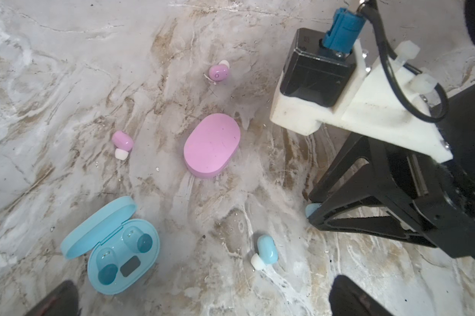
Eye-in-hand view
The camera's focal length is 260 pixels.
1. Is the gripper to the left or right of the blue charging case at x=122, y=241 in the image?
Right.
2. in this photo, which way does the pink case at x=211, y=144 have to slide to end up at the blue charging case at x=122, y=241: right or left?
Left.
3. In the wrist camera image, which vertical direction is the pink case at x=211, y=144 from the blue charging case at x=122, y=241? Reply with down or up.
Up.
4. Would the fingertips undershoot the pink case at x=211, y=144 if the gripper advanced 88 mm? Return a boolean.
True
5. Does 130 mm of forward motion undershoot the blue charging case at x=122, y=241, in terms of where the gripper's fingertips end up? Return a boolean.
False
